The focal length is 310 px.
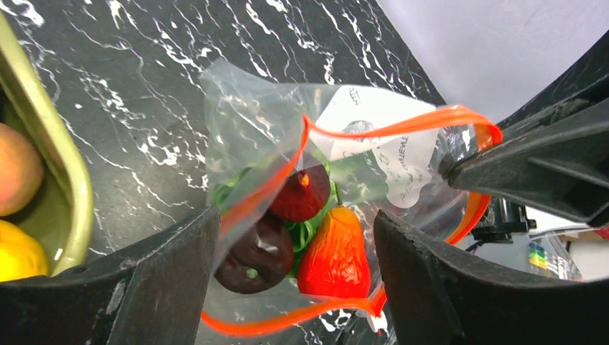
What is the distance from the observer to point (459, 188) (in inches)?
6.04

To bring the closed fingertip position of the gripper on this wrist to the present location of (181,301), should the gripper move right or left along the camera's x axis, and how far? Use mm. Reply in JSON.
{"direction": "left", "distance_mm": 38}

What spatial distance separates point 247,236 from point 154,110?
225mm

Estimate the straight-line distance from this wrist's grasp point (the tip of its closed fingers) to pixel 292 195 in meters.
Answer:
0.057

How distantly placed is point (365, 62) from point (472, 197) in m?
0.451

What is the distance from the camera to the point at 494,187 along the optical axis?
15.6 cm

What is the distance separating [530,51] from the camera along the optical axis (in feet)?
1.824

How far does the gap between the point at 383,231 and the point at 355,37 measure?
51.9 cm

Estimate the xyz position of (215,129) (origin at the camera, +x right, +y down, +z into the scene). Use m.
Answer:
(-0.101, -0.056, 0.372)

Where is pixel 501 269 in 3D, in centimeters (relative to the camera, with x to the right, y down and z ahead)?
(4.9, 2.3, 7.4)

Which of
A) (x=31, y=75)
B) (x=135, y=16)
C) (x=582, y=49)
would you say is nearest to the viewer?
(x=31, y=75)

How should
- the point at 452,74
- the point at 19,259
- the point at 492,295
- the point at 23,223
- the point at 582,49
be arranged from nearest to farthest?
the point at 492,295 < the point at 19,259 < the point at 23,223 < the point at 582,49 < the point at 452,74

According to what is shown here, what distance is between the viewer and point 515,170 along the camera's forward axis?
0.150m

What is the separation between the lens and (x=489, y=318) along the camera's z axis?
2.26 inches

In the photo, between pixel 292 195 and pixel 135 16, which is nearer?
pixel 292 195

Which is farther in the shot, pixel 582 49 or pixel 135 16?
pixel 582 49

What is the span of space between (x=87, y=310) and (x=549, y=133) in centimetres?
17.9

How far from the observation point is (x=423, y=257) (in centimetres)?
8.8

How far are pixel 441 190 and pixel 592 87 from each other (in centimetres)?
8.1

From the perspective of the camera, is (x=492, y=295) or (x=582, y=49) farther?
(x=582, y=49)

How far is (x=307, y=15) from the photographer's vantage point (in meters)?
0.514

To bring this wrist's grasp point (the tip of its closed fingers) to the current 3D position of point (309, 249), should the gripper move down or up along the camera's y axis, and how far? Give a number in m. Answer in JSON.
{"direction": "down", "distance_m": 0.039}

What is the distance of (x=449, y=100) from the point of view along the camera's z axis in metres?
0.696

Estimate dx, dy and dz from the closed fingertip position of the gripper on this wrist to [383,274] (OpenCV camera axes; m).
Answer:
(0.038, 0.023, -0.019)

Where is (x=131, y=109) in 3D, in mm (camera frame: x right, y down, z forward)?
(-185, -73, 341)

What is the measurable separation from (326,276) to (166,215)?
199 mm

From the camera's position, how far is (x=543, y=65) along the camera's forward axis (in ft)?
1.824
